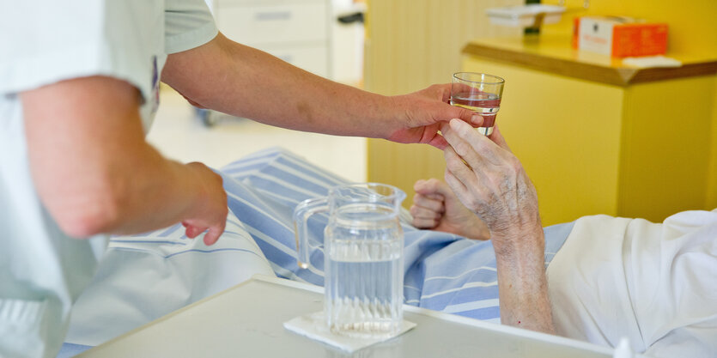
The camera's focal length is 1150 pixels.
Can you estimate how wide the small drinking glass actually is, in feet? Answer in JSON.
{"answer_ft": 0.3}
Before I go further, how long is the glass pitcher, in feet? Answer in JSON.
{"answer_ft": 0.6}
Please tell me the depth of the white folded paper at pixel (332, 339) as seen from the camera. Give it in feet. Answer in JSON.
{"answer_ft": 4.6}
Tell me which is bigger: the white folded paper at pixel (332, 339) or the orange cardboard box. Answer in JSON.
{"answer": "orange cardboard box"}
